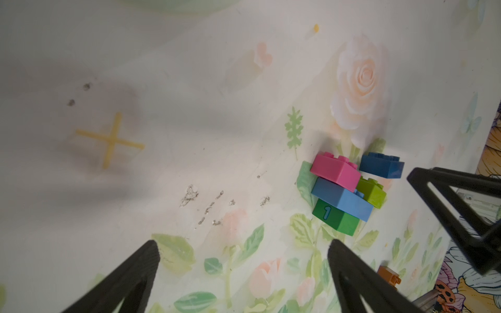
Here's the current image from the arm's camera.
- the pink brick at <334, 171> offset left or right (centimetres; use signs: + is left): -8
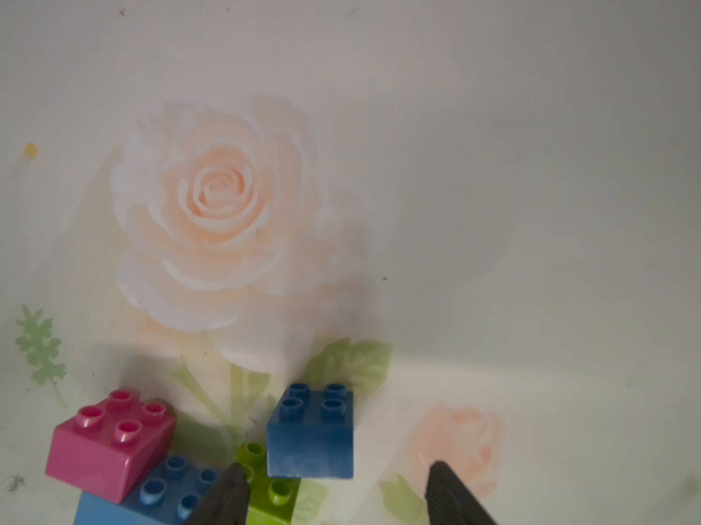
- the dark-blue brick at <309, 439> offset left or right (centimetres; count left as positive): +1
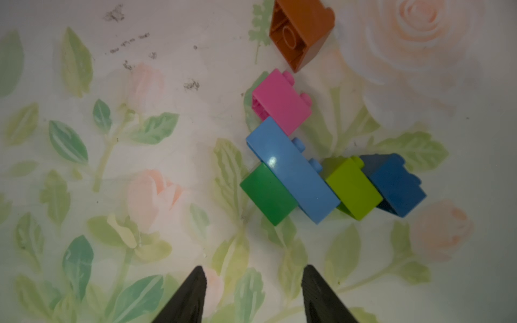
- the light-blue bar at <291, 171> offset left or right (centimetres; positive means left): -2
